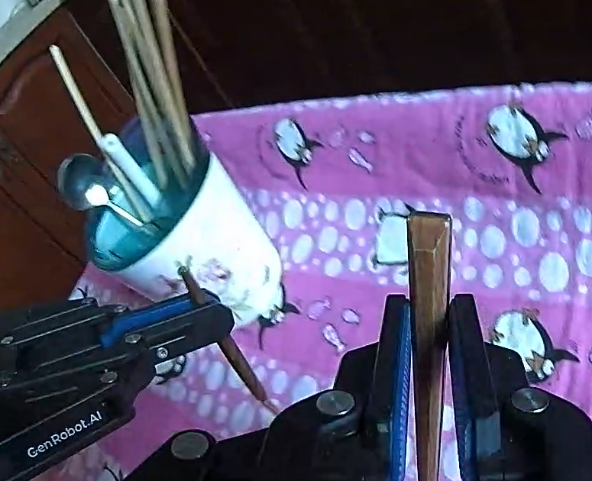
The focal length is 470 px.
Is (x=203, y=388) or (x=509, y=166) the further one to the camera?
(x=203, y=388)

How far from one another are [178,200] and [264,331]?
12.1 cm

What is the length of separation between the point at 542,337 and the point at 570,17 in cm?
62.3

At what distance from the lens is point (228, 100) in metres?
1.179

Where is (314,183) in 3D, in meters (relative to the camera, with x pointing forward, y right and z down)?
(0.391, 0.015, -0.047)

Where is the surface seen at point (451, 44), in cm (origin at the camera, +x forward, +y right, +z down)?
(76.1, 26.8, -35.3)

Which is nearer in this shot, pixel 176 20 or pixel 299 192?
pixel 299 192

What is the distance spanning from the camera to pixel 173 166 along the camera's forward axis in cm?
35.2

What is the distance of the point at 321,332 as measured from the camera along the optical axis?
0.323 meters

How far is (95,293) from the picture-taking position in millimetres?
505

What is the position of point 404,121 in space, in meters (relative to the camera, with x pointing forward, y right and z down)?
(0.332, 0.078, -0.088)

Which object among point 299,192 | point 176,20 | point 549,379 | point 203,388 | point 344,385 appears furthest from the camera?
point 176,20

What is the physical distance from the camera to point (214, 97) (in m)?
1.183

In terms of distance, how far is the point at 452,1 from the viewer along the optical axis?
68.4 centimetres

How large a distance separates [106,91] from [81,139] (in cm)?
16.2

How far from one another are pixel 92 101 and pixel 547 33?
1191 mm

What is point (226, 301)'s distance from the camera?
1.119 ft

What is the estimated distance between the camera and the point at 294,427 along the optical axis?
77 mm

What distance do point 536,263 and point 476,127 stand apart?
0.102 meters

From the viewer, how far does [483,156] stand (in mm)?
292

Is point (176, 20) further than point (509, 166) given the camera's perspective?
Yes

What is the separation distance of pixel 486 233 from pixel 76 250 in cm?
125.6

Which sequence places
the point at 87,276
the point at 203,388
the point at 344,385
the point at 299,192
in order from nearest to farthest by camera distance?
the point at 344,385 → the point at 203,388 → the point at 299,192 → the point at 87,276
